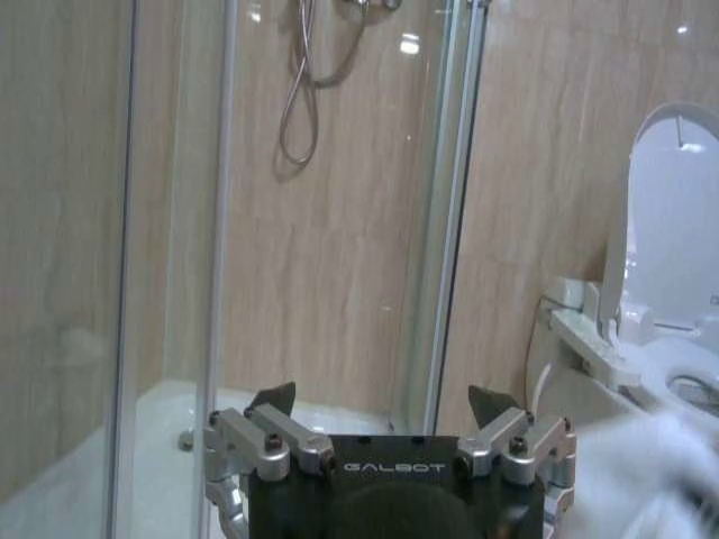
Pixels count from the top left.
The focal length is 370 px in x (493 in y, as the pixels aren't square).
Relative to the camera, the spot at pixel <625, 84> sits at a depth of 1212 mm.
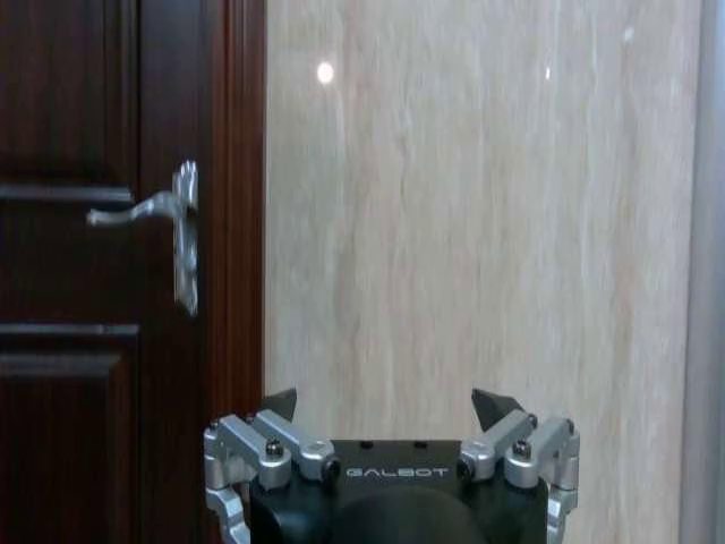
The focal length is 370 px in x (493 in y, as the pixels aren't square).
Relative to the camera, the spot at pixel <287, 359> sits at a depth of 414 mm.
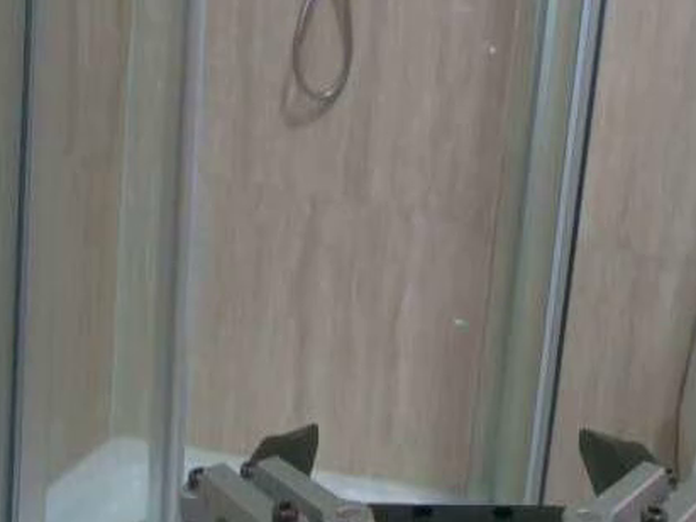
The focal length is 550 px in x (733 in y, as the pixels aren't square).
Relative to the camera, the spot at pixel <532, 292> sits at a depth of 799 mm.
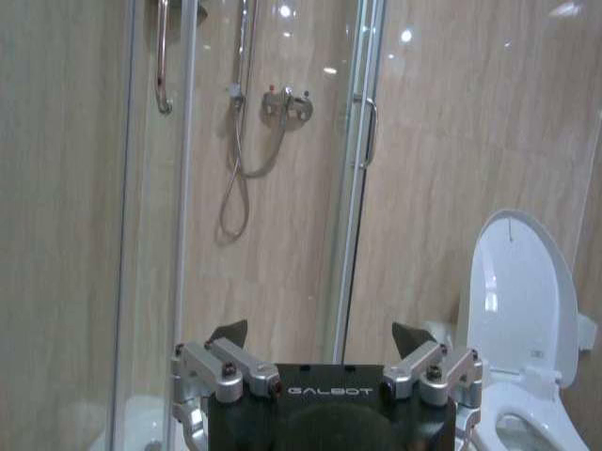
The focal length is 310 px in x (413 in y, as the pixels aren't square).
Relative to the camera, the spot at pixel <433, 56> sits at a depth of 1303 mm.
